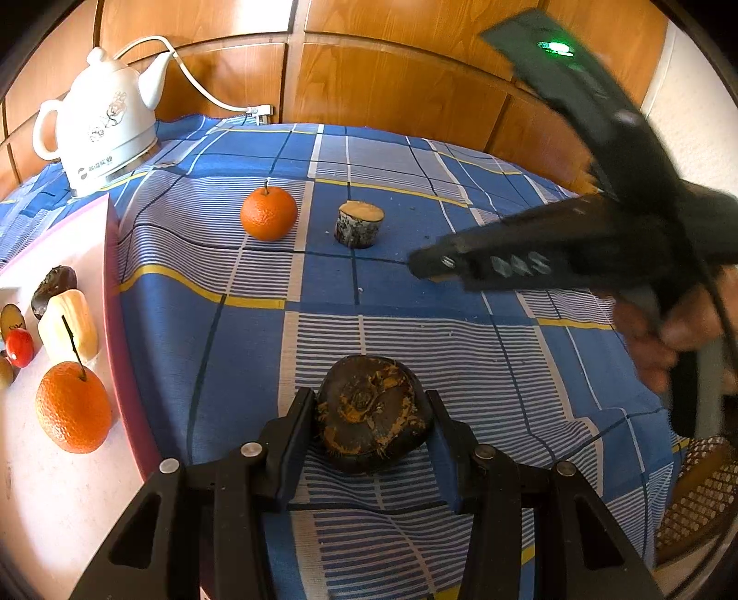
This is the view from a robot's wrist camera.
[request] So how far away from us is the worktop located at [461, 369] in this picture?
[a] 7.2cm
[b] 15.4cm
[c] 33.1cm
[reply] [b] 15.4cm
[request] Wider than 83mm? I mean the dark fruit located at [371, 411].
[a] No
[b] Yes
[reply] [a] No
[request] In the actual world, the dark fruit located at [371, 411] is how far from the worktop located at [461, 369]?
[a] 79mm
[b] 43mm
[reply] [a] 79mm
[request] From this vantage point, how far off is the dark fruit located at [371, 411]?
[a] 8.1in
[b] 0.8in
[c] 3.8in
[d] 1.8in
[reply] [c] 3.8in
